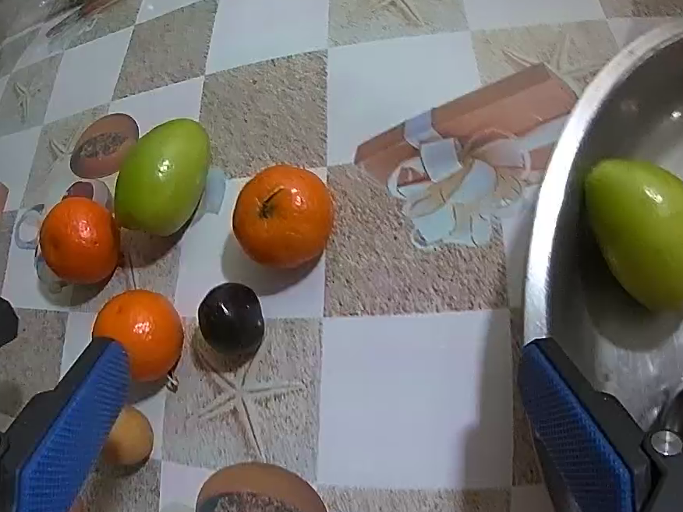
From the camera's viewpoint, the farther of the green fruit seen at [653, 228] and the dark fruit seen at [233, 326] is the dark fruit.
The dark fruit seen at [233, 326] is roughly 0.9 inches across.
The actual distance between the green fruit seen at [653, 228] and the dark fruit seen at [233, 326] is close to 5.5 inches.
